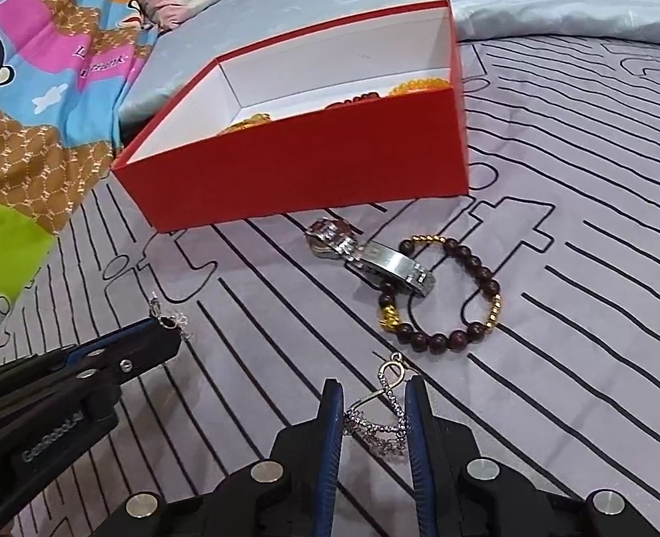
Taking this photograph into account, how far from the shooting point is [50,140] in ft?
1.498

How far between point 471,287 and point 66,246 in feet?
1.230

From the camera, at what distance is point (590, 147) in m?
0.208

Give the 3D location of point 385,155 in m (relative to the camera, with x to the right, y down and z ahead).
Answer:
(0.028, -0.059, 0.207)

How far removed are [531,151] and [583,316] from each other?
4.62 inches

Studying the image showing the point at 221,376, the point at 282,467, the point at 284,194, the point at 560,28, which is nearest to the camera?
the point at 282,467

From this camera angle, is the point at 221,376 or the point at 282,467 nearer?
the point at 282,467

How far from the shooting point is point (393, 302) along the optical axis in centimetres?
18.7

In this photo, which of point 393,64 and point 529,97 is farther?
point 393,64

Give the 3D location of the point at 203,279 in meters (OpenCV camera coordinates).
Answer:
(-0.078, 0.006, 0.247)

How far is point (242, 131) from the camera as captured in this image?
210mm

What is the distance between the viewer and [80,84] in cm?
54.2

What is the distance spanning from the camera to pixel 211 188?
0.826ft

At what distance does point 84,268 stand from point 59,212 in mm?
227

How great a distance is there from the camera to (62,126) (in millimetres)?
483

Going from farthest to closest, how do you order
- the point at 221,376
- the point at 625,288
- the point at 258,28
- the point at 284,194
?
the point at 258,28 → the point at 284,194 → the point at 221,376 → the point at 625,288

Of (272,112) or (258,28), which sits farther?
(258,28)

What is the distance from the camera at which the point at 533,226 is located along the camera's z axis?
18.8cm

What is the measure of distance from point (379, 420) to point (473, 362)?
4.5cm

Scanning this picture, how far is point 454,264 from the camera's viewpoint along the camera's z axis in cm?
19.1

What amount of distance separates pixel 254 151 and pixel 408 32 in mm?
195

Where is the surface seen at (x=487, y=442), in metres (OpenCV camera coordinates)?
(0.057, 0.064, 0.136)

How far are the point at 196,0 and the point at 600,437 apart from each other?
1091 millimetres
